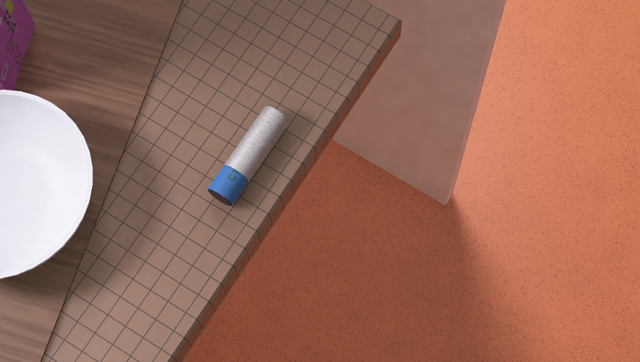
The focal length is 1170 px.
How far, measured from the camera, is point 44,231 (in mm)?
713

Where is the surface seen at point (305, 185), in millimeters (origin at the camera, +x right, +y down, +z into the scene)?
(-20, 7, 1614)

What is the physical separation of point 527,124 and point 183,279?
1009mm

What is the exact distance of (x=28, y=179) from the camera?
2.379ft

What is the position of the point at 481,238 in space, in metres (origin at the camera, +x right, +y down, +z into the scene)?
(0.220, 0.078, 1.584)

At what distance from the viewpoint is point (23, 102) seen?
2.344 feet

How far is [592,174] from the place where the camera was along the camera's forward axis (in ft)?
5.284

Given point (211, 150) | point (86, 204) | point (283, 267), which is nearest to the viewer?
point (86, 204)

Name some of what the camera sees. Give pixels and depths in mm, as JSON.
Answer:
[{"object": "battery", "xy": [248, 155], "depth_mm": 715}]

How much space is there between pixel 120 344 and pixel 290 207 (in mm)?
912

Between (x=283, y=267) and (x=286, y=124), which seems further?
(x=283, y=267)

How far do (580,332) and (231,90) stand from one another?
36.32 inches

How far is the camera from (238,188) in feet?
2.338

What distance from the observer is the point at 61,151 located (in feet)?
2.368

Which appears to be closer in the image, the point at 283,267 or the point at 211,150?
the point at 211,150

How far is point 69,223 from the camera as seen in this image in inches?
27.67

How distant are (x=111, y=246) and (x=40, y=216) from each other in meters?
0.047

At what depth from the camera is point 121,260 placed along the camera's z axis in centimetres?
71.4
